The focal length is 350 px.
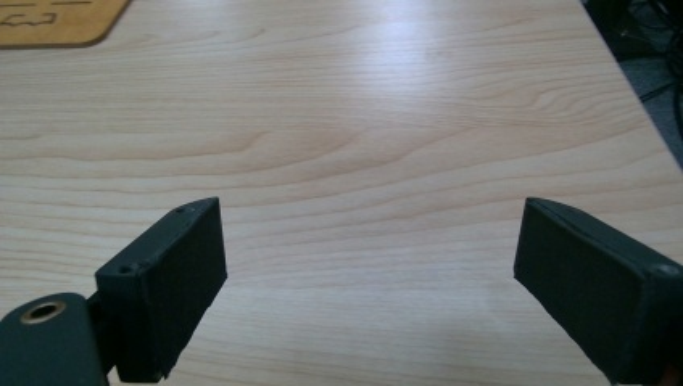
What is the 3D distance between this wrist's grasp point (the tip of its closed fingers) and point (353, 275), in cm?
4.2

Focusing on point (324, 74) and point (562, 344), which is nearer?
point (562, 344)

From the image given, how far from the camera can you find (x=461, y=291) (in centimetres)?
13.7

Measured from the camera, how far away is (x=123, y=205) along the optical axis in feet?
0.563

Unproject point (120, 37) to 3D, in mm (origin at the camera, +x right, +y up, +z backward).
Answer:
(-161, 113, -253)

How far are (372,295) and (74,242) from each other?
0.460 ft

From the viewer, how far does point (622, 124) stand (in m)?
0.176

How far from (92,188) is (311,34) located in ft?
0.530

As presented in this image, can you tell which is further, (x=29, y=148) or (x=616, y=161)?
(x=29, y=148)

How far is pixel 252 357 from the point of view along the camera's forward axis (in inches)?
5.10

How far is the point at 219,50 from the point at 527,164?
201mm

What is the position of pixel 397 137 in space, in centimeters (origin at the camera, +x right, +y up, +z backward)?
(2.9, 2.9, -18.2)

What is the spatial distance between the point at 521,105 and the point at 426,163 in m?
0.066

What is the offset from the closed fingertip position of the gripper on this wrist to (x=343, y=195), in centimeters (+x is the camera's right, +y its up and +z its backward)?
(-0.7, 0.5, -5.3)

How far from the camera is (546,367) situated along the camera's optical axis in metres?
0.121

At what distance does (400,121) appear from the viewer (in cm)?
18.8

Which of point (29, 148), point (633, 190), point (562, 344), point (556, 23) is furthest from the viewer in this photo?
point (556, 23)

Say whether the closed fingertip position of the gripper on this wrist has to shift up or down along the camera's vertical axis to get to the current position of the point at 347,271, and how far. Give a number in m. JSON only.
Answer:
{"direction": "down", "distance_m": 0.026}

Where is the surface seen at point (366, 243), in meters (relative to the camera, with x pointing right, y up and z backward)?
(0.011, -0.022, -0.151)

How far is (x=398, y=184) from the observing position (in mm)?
166

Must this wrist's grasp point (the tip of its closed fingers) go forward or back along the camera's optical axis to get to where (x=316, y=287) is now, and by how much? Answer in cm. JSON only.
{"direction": "forward", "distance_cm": 3.0}

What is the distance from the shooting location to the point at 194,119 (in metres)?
0.200

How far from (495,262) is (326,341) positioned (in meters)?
0.075

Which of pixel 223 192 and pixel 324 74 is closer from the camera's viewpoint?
pixel 223 192

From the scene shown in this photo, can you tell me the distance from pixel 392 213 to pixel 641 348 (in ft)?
0.338

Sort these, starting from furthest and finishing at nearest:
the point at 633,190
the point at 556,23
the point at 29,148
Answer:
1. the point at 556,23
2. the point at 29,148
3. the point at 633,190

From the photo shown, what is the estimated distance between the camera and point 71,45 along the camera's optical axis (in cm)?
25.0
